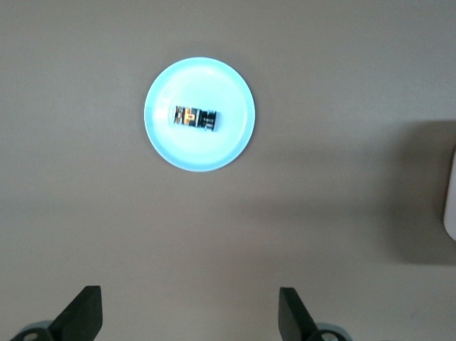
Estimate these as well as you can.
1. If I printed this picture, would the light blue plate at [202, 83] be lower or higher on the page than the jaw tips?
Higher.
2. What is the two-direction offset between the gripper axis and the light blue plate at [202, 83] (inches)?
Left: 0.1 in / up: 8.2 in.
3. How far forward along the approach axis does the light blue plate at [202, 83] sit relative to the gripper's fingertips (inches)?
14.0 in.
